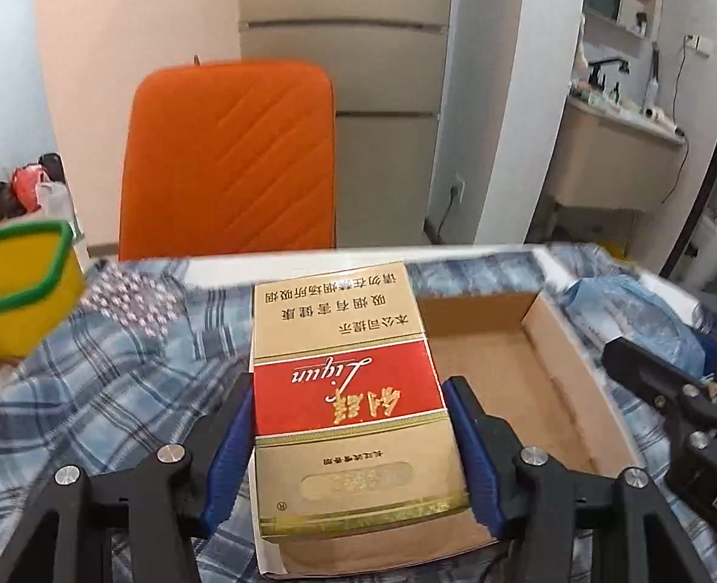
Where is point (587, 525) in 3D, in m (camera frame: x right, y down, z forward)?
(0.052, 0.053, 0.060)

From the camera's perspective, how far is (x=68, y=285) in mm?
244

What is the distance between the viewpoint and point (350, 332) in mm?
118

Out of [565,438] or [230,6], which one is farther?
[230,6]

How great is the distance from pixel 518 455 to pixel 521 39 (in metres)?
1.175

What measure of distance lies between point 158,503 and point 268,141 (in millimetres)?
493

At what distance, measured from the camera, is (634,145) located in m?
1.094

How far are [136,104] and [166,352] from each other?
44.3 centimetres

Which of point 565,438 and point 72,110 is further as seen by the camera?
point 72,110

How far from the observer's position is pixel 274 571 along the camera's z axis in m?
0.137

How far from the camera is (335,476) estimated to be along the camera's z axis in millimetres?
88

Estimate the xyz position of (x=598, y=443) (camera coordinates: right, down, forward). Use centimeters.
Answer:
(17.8, 11.3, 21.8)

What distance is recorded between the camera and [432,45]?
77.5 cm

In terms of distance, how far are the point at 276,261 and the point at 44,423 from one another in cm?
27.1

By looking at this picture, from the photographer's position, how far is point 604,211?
1.836m

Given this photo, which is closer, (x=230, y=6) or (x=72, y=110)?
(x=230, y=6)

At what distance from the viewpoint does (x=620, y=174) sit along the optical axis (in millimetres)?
1189

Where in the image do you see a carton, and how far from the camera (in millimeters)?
[350, 414], 100 millimeters
